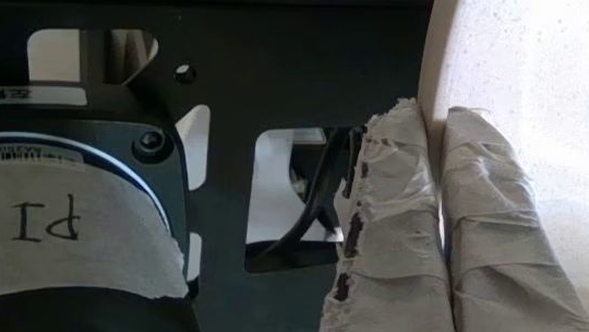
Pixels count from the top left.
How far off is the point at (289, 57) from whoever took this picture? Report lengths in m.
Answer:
0.222 meters.
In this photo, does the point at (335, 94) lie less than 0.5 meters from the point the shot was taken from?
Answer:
Yes.
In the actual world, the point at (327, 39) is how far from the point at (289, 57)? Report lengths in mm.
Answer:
Looks like 13 millimeters.
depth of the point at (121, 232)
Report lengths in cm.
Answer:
16.7 centimeters, roughly.
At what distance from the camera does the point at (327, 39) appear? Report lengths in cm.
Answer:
Looks like 22.4 centimeters.
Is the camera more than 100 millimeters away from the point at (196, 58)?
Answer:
Yes.
